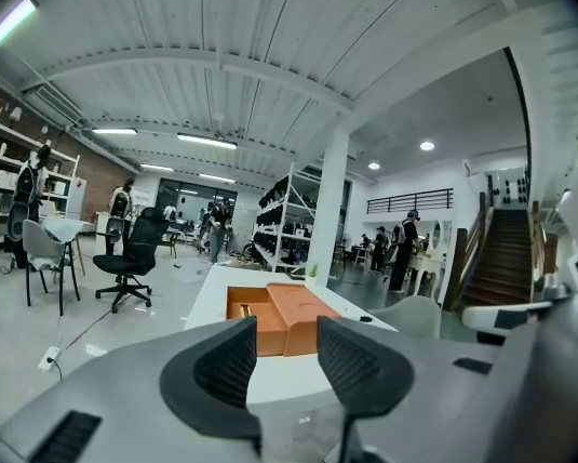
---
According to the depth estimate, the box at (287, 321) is 30cm from the camera.
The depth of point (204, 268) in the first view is 271cm.
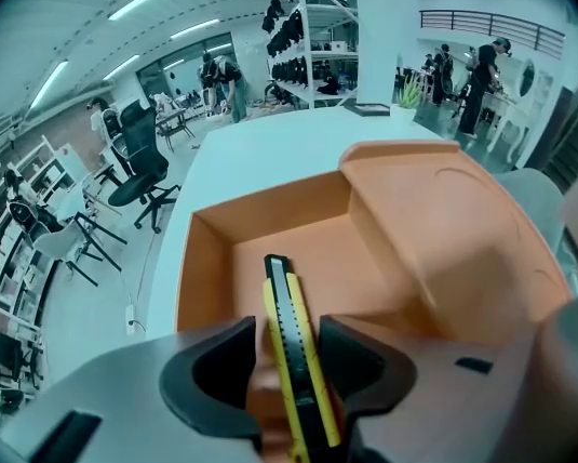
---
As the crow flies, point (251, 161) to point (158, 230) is 161cm.
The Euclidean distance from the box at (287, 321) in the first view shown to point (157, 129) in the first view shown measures 450cm.
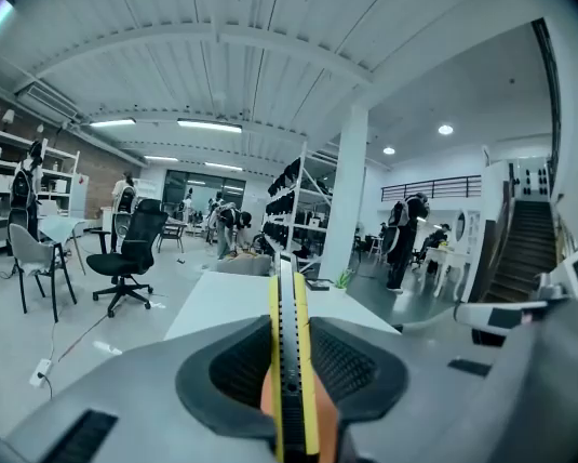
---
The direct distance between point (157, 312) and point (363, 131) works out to 313cm.
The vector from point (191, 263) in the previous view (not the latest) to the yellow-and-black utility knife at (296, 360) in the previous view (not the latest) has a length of 10cm.
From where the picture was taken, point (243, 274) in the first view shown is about 86cm away.
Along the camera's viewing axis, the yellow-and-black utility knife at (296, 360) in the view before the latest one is 9cm out.
